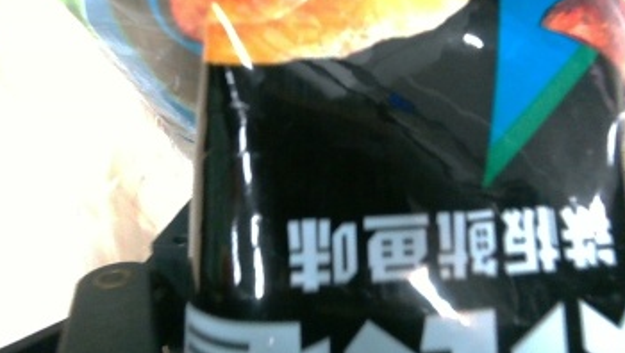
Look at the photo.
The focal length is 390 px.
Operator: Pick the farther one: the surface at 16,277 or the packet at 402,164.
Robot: the surface at 16,277
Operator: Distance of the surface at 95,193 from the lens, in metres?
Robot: approx. 0.132 metres
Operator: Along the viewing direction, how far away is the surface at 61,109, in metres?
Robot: approx. 0.129 metres
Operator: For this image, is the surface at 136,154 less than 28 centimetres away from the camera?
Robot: yes
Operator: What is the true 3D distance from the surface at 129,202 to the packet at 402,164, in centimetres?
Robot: approx. 10.7 centimetres
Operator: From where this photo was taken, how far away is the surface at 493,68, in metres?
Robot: approx. 0.058 metres
